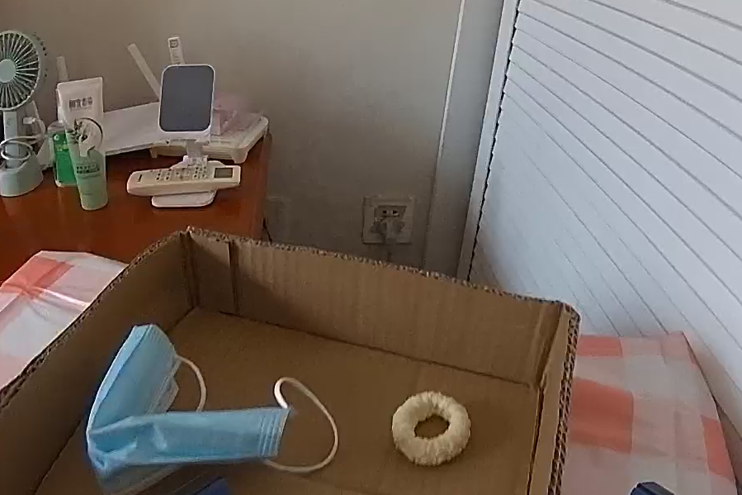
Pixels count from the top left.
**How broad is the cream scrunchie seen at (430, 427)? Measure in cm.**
4.3 centimetres

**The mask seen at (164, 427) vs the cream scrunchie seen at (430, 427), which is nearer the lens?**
The mask

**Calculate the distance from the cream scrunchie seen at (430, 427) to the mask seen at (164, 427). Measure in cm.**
14.9 centimetres

